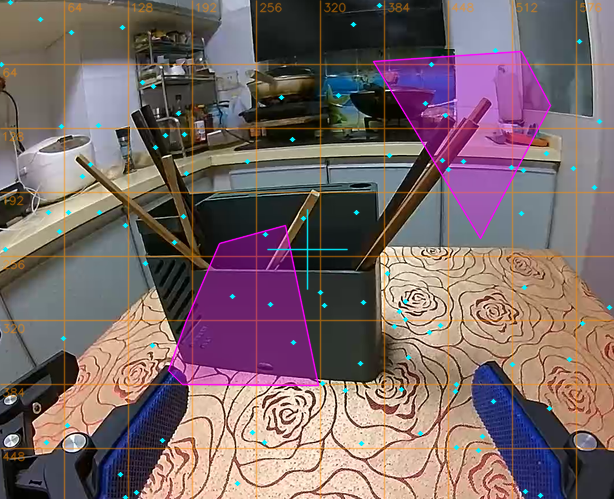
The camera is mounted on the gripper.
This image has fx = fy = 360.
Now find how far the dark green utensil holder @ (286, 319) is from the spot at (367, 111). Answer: approx. 1.109 metres
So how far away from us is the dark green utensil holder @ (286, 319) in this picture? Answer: approx. 0.292 metres
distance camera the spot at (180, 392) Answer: approx. 0.104 metres
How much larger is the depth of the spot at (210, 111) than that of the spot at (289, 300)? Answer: approx. 1.306 metres
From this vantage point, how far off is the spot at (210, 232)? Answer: approx. 0.323 metres
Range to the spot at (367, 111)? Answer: approx. 1.217 metres
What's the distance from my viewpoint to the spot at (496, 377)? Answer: approx. 0.092 metres
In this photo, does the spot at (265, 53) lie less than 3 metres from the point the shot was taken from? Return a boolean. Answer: true
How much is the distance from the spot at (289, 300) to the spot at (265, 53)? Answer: approx. 1.490 metres
